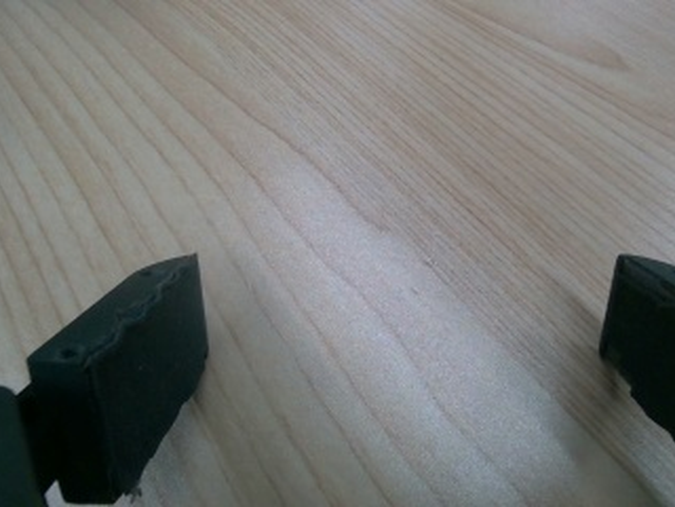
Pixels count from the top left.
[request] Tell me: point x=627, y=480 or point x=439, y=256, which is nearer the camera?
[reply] Point x=627, y=480 is closer to the camera.
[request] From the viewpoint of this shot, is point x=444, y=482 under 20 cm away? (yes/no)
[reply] yes
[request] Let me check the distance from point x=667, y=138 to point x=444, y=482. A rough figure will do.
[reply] It's about 11 cm.
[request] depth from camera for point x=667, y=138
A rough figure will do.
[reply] About 12 cm.
